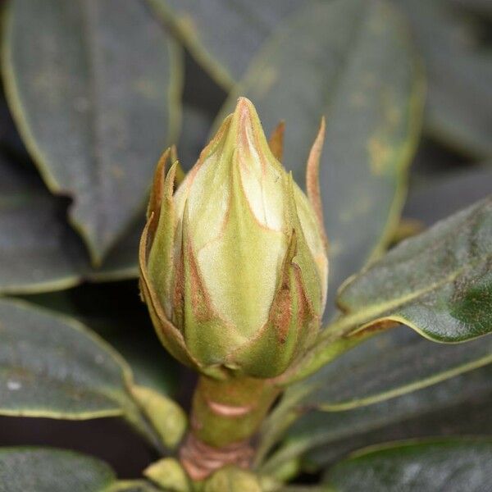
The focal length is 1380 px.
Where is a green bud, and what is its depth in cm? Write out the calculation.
Location: (236, 255)
Endpoints: (234, 368), (241, 97)
Size in pixels = √((241 − 234)² + (368 − 97)²) = 271 px
Real size ≈ 3.5 cm
Depth = focal length × real size ÷ size in pixels = 1380 × 3.5 ÷ 271 = 17.8 cm
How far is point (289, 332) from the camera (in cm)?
17.9
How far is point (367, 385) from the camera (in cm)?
21.5
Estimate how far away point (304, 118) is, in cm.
25.1
